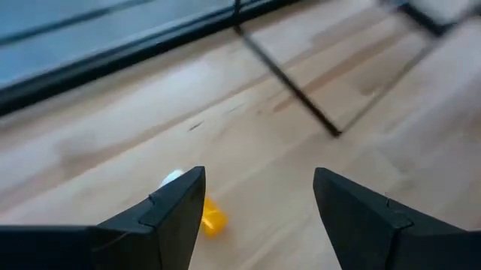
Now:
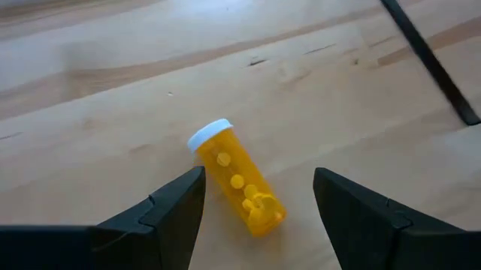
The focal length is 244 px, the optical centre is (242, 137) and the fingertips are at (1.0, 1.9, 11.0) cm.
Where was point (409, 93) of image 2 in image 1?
[297, 125]
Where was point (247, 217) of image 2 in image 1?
[205, 226]
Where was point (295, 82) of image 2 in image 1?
[222, 134]
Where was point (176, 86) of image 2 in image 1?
[143, 153]
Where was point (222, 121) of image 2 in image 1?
[177, 171]
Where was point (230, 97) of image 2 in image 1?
[180, 153]
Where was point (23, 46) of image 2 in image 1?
[25, 149]
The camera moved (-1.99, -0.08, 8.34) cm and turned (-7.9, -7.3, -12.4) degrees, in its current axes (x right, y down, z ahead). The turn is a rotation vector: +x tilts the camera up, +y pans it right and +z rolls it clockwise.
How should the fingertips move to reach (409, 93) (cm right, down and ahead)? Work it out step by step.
Same point in image 1: (297, 125)
Lens distortion: small
Corrected for the turn = (297, 125) rotated by (7.9, 7.3, 12.4) degrees = (337, 106)
Disparity in x = 337 - 409 = -72 px
Pixels from centre = 337 - 242 = 95 px
Depth = (focal length * move right - pixels from centre * move ahead) / disparity = (244 * (-1.99) - 95 * 8.34) / (-72) = (-485.56 - 792.3) / (-72) = -1277.86 / (-72) = 17.7 cm
Right of the camera = (x - centre x) * depth / focal length = (409 - 242) * 17.7 / 244 = 12.1 cm
Down from the camera = (y - centre y) * depth / focal length = (93 - 137) * 17.7 / 244 = -3.2 cm
Offset = (right, down, depth) - fingertips = (12.1, -3.2, 17.7) - (1.0, 1.9, 11.0) = (11.1, -5.1, 6.7) cm
Between the fingers? no
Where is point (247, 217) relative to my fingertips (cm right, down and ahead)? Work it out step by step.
Same point in image 1: (205, 226)
Lens distortion: small
Corrected for the turn = (205, 226) rotated by (7.9, 7.3, 12.4) degrees = (223, 183)
Disparity in y = 183 - 217 = -34 px
Pixels from centre = 183 - 137 = 46 px
Depth = (focal length * move down - pixels from centre * move ahead) / disparity = (244 * (-0.08) - 46 * 8.34) / (-34) = (-19.52 - 383.64) / (-34) = -403.16 / (-34) = 11.9 cm
Right of the camera = (x - centre x) * depth / focal length = (247 - 242) * 11.9 / 244 = 0.2 cm
Down from the camera = (y - centre y) * depth / focal length = (217 - 137) * 11.9 / 244 = 3.9 cm
Offset = (right, down, depth) - fingertips = (0.2, 3.9, 11.9) - (1.0, 1.9, 11.0) = (-0.8, 2.0, 0.9) cm
Between the fingers? no
